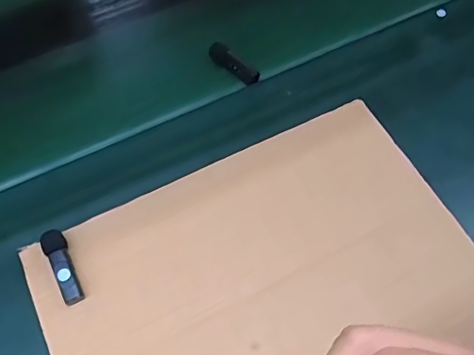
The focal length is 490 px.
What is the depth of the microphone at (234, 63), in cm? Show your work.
Opposite edges: (210, 46), (255, 82)
Real size parallel to the image plane ≈ 6.2 cm
Size in the image = sqrt((255 - 210)^2 + (82 - 46)^2) = 58 px
Depth = focal length * real size / size in the image = 490 * 6.2 / 58 = 52.4 cm
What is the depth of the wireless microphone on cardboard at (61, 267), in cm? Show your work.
Opposite edges: (48, 230), (79, 301)
Real size parallel to the image plane ≈ 6.4 cm
Size in the image = sqrt((79 - 48)^2 + (301 - 230)^2) = 77 px
Depth = focal length * real size / size in the image = 490 * 6.4 / 77 = 40.7 cm
